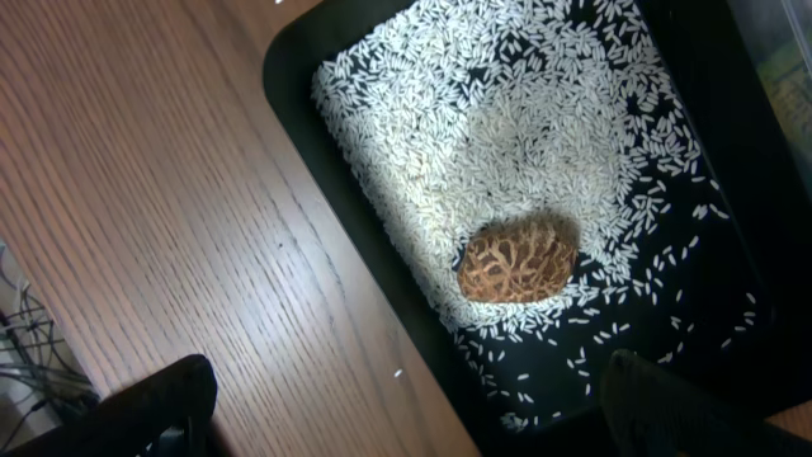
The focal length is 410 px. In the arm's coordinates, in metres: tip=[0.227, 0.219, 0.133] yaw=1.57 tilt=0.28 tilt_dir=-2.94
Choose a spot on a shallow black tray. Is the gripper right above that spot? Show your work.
Shallow black tray: pixel (759, 376)
Spot straight below the gripper: (421, 245)
Gap right in the image ≈ 0.186 m
Gap up in the image ≈ -0.066 m
Image right, in the arm's axes = (cos(yaw), sin(yaw)) = (cos(1.57), sin(1.57)) = (0.001, 1.000)
Image up, in the arm's axes = (-sin(yaw), cos(yaw)) = (-1.000, 0.001)
Move = gap right · image right + gap up · image up = 0.186 · (0.001, 1.000) + (-0.066) · (-1.000, 0.001) = (0.066, 0.186) m
New position = tip + move = (0.227, 0.219) + (0.066, 0.186) = (0.293, 0.405) m
Distance to move = √(0.066² + 0.186²) = 0.197 m
Lined up (within 0.02 m)? 0.197 ≥ 0.02, so no
